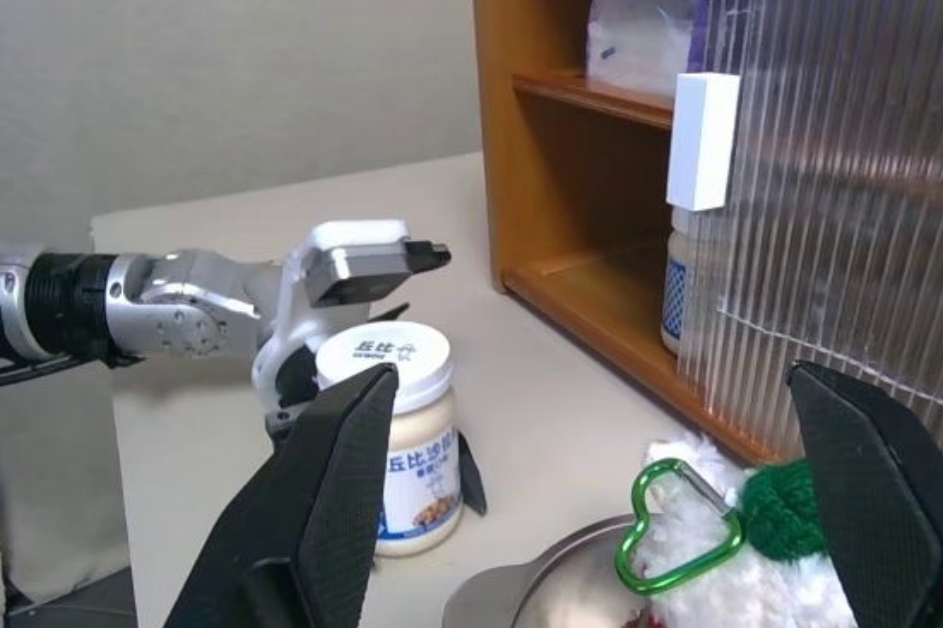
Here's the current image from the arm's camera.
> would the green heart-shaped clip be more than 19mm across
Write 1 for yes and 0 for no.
1
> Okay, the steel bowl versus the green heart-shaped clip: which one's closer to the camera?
green heart-shaped clip
